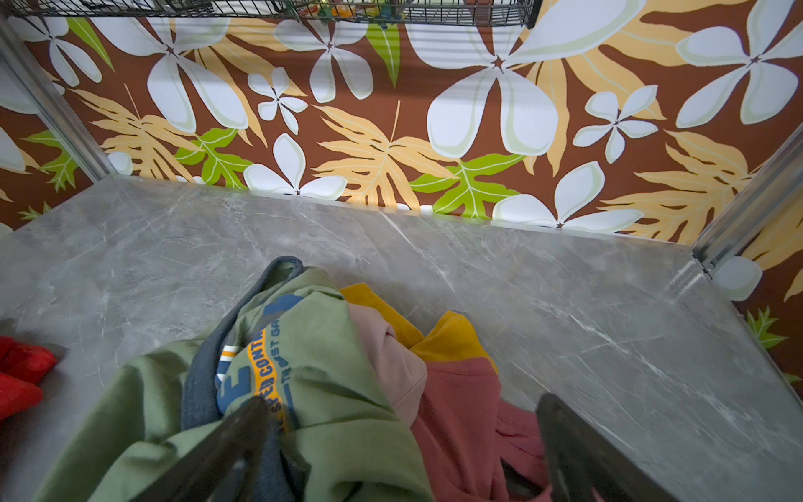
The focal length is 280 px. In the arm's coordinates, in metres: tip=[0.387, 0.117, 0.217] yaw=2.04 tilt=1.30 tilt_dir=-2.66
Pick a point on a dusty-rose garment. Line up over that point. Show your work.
Dusty-rose garment: at (472, 431)
Where the gripper would land: (401, 456)
Gap right in the picture ~ 0.053 m
Gap up in the picture ~ 0.035 m
Picture right, in the arm's axes = (cos(yaw), sin(yaw)) = (cos(2.04), sin(2.04)) = (-0.452, 0.892)
Picture up, in the arm's axes = (-sin(yaw), cos(yaw)) = (-0.892, -0.452)
Move = gap right * picture right + gap up * picture up = 0.053 * (-0.452, 0.892) + 0.035 * (-0.892, -0.452) = (-0.055, 0.031) m
New position = tip + move = (0.387, 0.117) + (-0.055, 0.031) = (0.332, 0.148) m
Length of the move = sqrt((-0.055)**2 + 0.031**2) = 0.063 m
Lined up before moving (within 0.02 m)? 0.063 >= 0.02, so no
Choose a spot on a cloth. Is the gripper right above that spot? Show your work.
Cloth: at (400, 368)
Where the gripper would land: (401, 456)
Gap right in the picture ~ -0.001 m
Gap up in the picture ~ 0.060 m
Picture right, in the arm's axes = (cos(yaw), sin(yaw)) = (cos(2.04), sin(2.04)) = (-0.452, 0.892)
Picture up, in the arm's axes = (-sin(yaw), cos(yaw)) = (-0.892, -0.452)
Move = gap right * picture right + gap up * picture up = -0.001 * (-0.452, 0.892) + 0.060 * (-0.892, -0.452) = (-0.053, -0.028) m
New position = tip + move = (0.387, 0.117) + (-0.053, -0.028) = (0.334, 0.089) m
Length of the move = sqrt((-0.053)**2 + (-0.028)**2) = 0.060 m
Lined up (within 0.02 m)? 0.060 >= 0.02, so no
